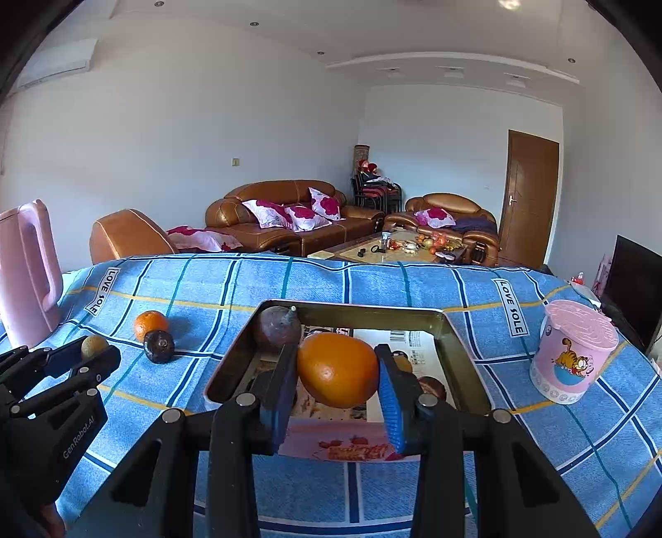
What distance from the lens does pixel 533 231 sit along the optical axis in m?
3.104

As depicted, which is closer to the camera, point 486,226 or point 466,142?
point 486,226

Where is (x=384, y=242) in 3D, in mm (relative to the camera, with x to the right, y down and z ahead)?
(350, -296, 1737)

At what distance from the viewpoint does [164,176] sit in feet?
5.892

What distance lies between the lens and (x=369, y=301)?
0.309m

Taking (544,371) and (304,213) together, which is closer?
(544,371)

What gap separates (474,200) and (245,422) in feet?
14.126

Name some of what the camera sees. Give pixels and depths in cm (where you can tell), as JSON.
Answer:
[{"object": "open pink tin", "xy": [231, 364], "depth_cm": 18.9}, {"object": "pink lidded cup", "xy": [573, 352]}]

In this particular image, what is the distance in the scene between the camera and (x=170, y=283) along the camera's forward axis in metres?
0.312

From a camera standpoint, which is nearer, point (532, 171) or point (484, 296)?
point (484, 296)

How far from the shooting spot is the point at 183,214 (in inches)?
82.61

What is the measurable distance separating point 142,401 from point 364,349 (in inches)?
8.46

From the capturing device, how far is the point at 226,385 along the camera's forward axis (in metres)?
0.177

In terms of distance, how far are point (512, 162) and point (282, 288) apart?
4.347 meters

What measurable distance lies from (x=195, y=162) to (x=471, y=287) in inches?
101.92

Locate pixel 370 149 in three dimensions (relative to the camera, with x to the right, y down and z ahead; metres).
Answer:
(0.660, -2.415, 4.059)

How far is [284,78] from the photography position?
2442 millimetres

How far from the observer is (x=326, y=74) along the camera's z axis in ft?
9.637
